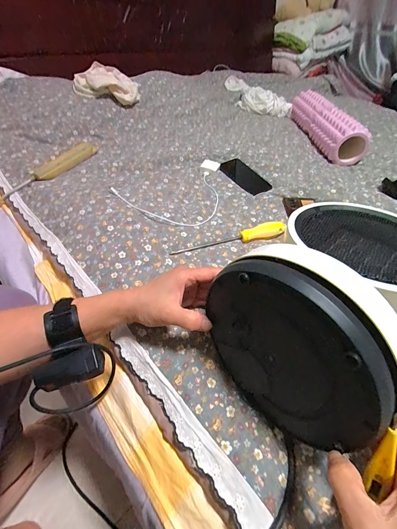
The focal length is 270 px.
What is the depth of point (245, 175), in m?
0.71
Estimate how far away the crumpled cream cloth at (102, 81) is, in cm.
87.0
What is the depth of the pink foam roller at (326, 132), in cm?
94.6
